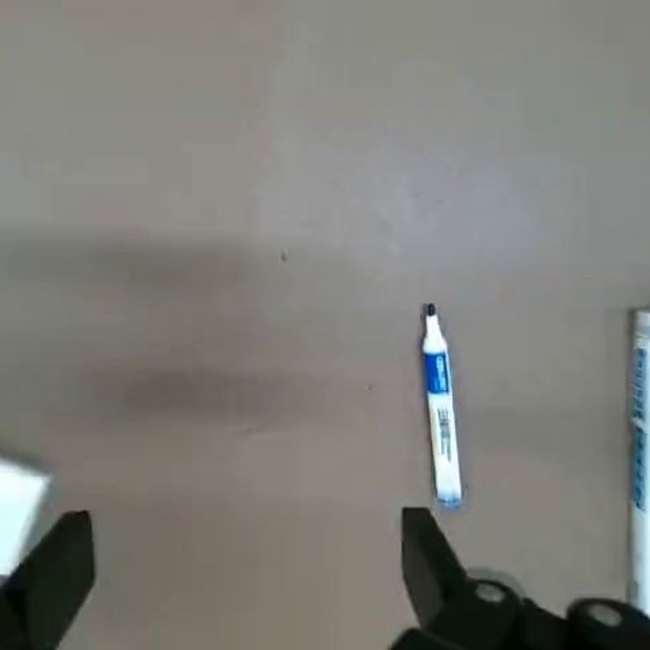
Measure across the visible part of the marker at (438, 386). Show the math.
Physical size ~ 14.1 cm
Endpoints: (430, 303), (450, 507)
Size in the image = sqrt((450 - 430)**2 + (507 - 303)**2) = 205 px
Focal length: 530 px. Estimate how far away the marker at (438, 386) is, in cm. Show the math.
Depth = focal length * physical size / size in the image = 530 * 14.1 / 205 = 36.5 cm
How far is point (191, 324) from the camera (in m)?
0.343
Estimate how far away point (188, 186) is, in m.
0.329
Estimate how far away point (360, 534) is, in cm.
36.5
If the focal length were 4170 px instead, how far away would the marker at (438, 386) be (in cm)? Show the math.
Depth = focal length * physical size / size in the image = 4170 * 14.1 / 205 = 286.8 cm
